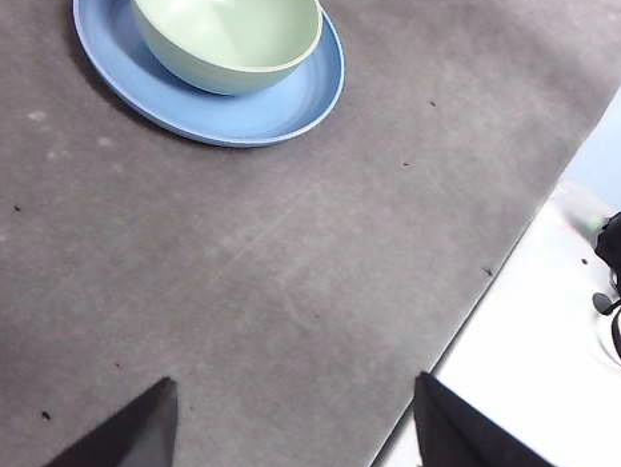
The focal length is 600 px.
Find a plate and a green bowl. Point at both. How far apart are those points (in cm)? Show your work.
Plate: pixel (268, 116), depth: about 45.4 cm
Green bowl: pixel (227, 12), depth: about 48.8 cm
Gap in the image plane: about 9.7 cm
Depth gap = 48.8 - 45.4 = 3.4 cm
Distance = sqrt(gap in the image plane^2 + depth gap^2) = sqrt(9.7^2 + 3.4^2) = 10.3 cm
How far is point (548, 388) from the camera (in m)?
0.43
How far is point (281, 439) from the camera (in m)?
0.35
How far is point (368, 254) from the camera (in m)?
0.43
